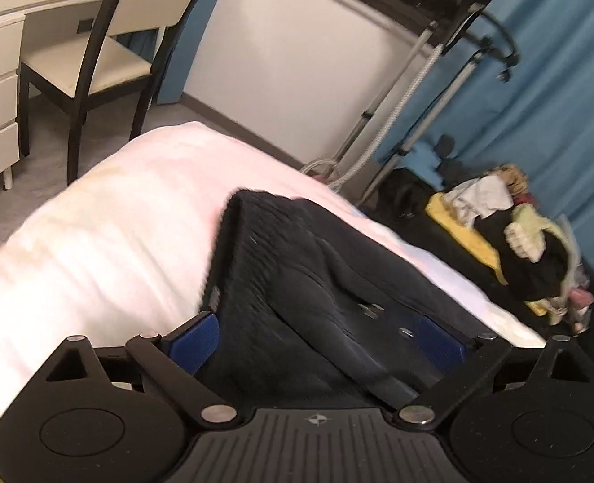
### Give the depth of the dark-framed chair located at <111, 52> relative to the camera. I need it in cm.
Close to 87.3cm.

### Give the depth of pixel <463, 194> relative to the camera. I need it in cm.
Close to 105.5cm.

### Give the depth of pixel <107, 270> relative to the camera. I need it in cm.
Close to 25.9cm.

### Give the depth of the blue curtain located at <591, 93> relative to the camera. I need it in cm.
Close to 91.5cm.

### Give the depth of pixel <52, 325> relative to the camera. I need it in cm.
Close to 20.6cm.

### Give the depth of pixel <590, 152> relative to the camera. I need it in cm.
Close to 106.6cm.

